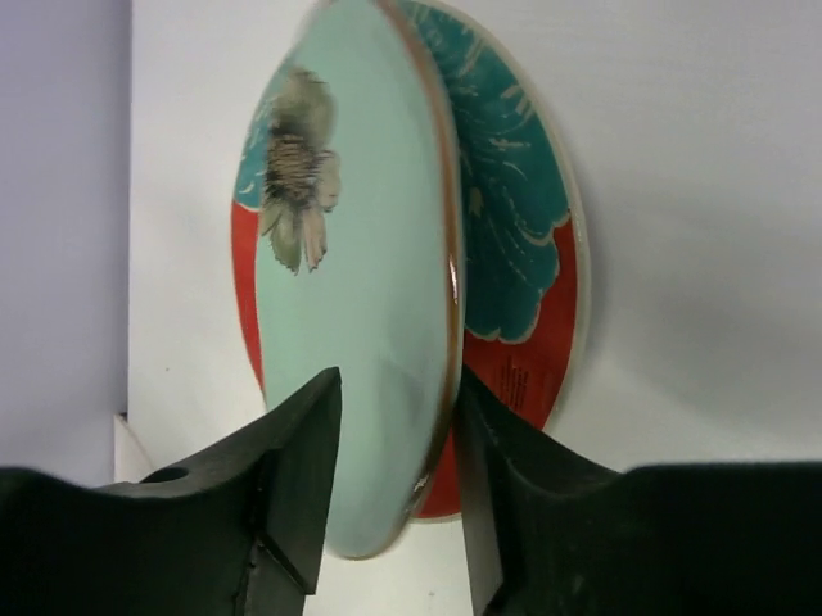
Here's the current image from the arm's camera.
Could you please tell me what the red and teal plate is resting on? On a white surface
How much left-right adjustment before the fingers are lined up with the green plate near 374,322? The side-to-side move that centers the gripper on the green plate near 374,322 is 0.008 meters to the left.
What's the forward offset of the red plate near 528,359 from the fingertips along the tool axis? Measured along the approach axis, the fingertips are short of the red plate near 528,359 by 0.010 meters.
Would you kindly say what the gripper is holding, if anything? The gripper is holding a pale green plate with a flower design.
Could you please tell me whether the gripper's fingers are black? Yes, the gripper's fingers are black.
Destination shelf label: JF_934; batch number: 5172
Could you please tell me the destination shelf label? JF_934
